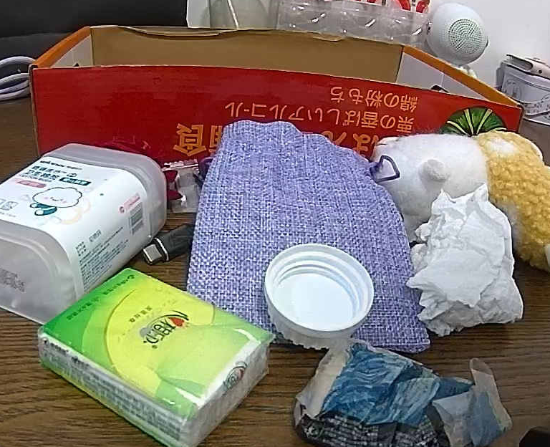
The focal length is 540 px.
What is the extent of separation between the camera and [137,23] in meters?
0.517

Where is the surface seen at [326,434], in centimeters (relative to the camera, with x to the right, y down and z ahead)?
(1.7, 6.4, 15.5)

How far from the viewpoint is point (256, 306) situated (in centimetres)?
20.0

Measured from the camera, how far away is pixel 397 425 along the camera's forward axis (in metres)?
0.148

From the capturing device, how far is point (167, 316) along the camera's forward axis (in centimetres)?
17.4

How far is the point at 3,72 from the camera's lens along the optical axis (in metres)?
0.473

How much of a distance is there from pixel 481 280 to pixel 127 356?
0.153m

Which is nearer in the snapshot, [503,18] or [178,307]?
[178,307]

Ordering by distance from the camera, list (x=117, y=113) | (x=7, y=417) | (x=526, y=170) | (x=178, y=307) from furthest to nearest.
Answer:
(x=117, y=113) > (x=526, y=170) > (x=178, y=307) > (x=7, y=417)

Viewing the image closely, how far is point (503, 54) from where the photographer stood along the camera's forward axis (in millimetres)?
707

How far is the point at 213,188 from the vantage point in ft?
0.809

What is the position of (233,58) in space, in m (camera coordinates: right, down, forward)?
(-0.037, -0.168, 0.523)

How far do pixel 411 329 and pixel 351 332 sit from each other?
3.1 centimetres

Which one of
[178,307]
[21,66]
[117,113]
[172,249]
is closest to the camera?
[178,307]

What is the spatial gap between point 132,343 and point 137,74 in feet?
0.622

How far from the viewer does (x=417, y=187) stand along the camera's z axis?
0.930 feet

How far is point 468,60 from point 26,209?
23.95 inches

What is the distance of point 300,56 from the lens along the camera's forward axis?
21.12 inches

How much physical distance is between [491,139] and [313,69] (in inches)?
10.77

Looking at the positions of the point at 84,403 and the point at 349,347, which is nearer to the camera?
the point at 84,403

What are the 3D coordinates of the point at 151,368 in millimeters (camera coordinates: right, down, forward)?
(-37, 43, 152)

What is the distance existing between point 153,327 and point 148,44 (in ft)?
1.314
